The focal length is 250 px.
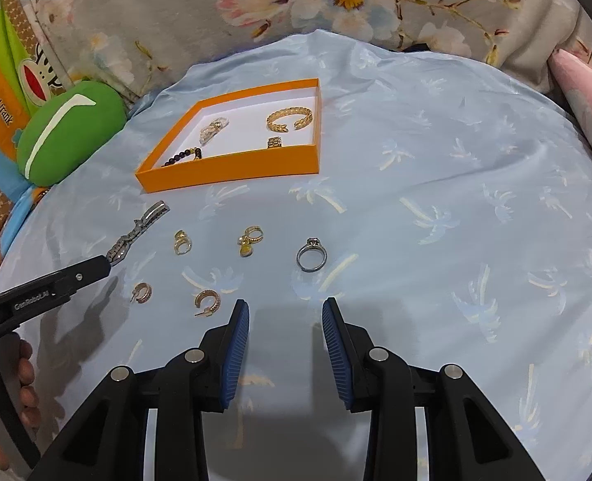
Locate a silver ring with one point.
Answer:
[312, 254]

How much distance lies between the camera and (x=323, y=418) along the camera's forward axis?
10.7 cm

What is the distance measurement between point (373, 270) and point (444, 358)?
0.072 meters

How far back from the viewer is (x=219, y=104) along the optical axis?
1.201 feet

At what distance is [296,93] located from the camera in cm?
34.6

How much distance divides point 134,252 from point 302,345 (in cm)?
17.9

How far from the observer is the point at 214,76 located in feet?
1.434

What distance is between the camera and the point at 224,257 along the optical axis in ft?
0.606

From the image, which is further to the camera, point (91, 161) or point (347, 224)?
point (91, 161)

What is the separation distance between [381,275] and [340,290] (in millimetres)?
28

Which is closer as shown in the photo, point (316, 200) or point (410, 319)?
point (410, 319)

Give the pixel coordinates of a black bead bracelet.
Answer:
(182, 155)

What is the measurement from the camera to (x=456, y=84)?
0.964 feet

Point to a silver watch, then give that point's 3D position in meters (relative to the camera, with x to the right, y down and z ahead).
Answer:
[136, 231], at (-0.159, -0.009, 0.219)

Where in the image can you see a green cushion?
[66,133]

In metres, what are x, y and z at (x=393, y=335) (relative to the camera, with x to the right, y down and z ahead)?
(0.055, 0.053, 0.129)

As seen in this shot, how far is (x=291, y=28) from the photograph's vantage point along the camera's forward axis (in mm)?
395

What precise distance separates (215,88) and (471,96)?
47.2 centimetres

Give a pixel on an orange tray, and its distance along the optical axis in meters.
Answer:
(226, 172), 0.234 meters

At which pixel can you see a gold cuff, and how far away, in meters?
(289, 119), 0.308 meters

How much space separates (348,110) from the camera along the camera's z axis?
0.299 meters

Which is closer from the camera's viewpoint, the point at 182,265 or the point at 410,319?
the point at 410,319

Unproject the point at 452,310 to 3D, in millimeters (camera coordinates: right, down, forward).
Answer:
(96, 42, 130)
